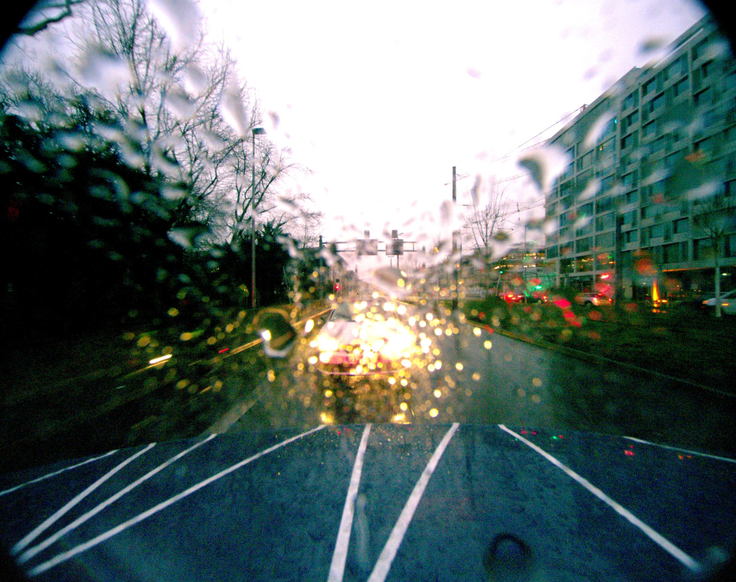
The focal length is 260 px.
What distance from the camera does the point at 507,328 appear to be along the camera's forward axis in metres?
9.69

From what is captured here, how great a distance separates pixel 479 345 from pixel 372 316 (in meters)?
3.43

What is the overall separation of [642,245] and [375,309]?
4870 cm

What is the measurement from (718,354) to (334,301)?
30.0 meters

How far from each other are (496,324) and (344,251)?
19.4 m

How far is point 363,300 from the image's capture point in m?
20.7

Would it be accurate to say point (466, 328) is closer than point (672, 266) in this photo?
Yes

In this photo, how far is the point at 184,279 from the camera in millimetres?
8539

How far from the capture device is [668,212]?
33.0 meters

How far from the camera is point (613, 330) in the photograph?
9266 millimetres

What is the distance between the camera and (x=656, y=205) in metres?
34.1

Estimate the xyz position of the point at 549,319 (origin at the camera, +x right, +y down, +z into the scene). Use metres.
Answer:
(8.84, 1.25, 12.73)

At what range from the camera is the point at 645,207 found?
3578cm

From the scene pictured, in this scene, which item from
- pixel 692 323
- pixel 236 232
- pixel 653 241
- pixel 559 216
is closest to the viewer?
pixel 692 323

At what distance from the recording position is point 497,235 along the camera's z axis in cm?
1265

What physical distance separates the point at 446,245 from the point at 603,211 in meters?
41.1

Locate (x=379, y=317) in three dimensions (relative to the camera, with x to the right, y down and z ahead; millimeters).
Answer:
(254, 592, 6642)

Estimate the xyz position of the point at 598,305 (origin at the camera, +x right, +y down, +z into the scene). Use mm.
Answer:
(19665, 946, 22136)

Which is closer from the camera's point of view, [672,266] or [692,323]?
[692,323]

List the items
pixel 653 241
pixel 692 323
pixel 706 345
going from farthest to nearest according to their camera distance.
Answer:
1. pixel 653 241
2. pixel 692 323
3. pixel 706 345

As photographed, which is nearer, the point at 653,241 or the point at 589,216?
the point at 653,241

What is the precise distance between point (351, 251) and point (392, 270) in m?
52.2

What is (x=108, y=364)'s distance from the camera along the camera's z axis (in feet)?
14.9
